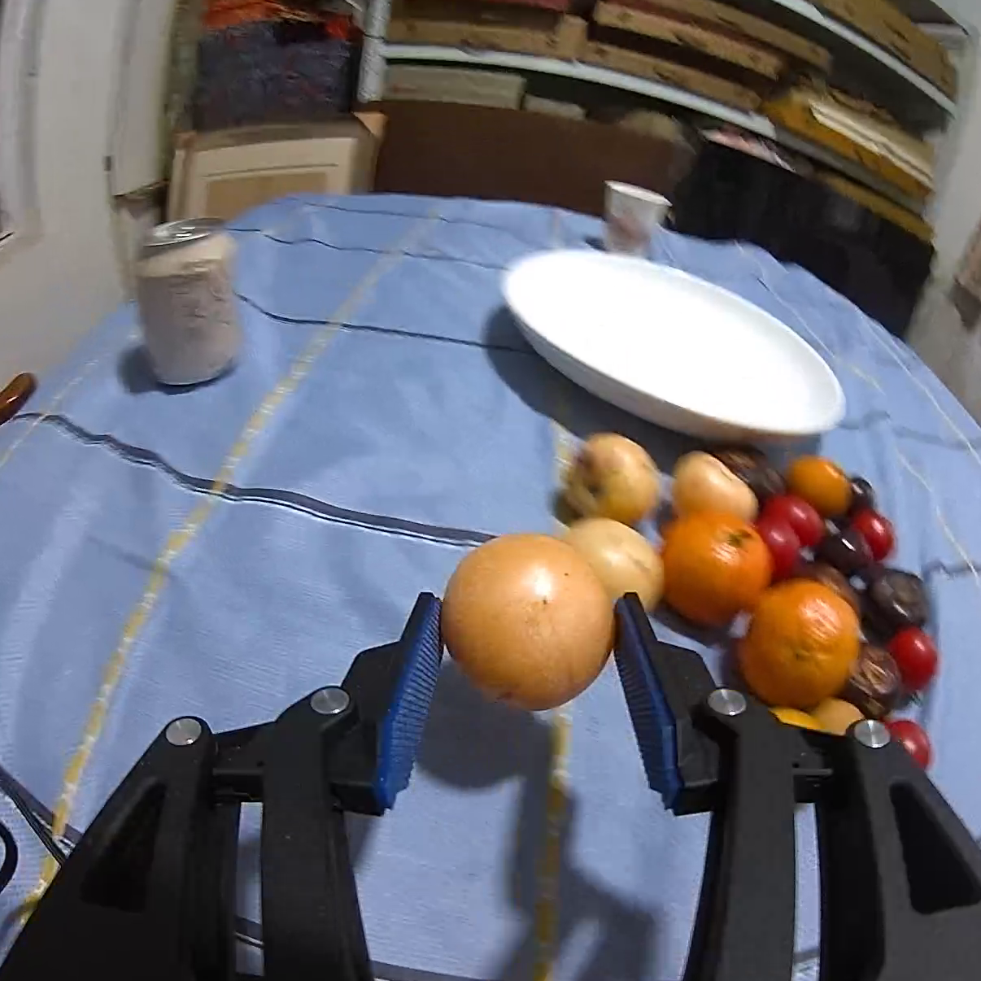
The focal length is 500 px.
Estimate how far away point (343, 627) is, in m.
0.16
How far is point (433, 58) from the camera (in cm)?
97.0
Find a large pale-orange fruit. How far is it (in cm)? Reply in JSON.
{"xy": [528, 620], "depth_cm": 10.4}
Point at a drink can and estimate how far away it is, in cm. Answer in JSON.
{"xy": [189, 303], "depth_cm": 20.9}
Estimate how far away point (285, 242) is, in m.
0.42
